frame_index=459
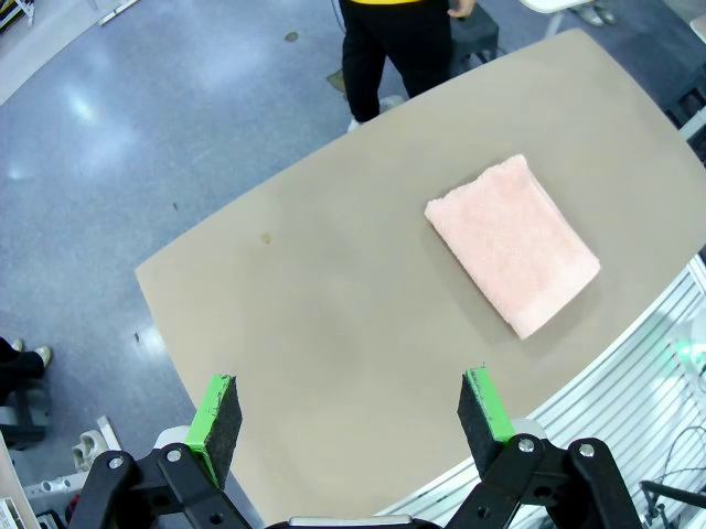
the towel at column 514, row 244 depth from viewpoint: 597 millimetres
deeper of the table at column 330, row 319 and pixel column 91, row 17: pixel column 91, row 17
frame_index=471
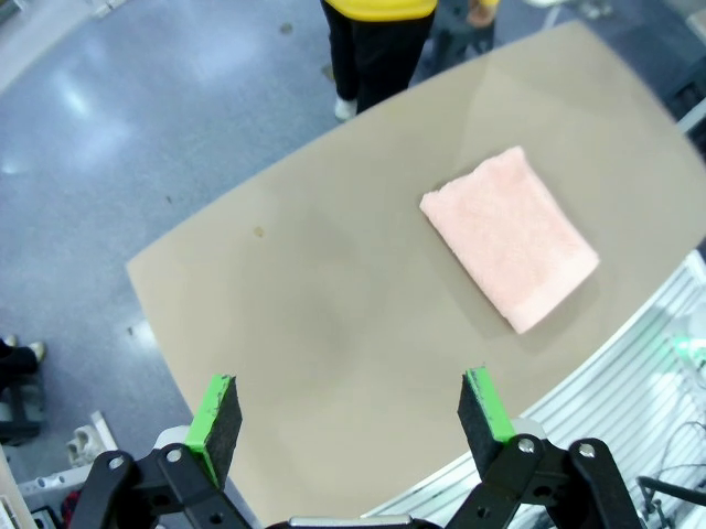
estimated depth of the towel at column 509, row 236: 588 millimetres
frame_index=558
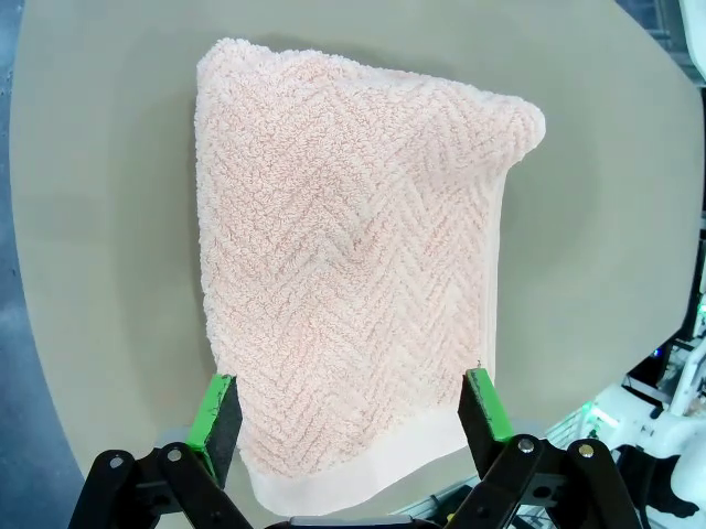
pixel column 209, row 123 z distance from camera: 163 millimetres
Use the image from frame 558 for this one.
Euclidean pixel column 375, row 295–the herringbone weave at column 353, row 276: 18 millimetres
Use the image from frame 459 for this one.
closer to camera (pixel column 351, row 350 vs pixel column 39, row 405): pixel column 351, row 350
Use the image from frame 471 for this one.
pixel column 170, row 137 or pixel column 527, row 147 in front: pixel column 527, row 147
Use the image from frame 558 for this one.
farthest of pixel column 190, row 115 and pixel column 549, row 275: pixel column 549, row 275
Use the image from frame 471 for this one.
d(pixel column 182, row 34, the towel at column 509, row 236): 2309 millimetres
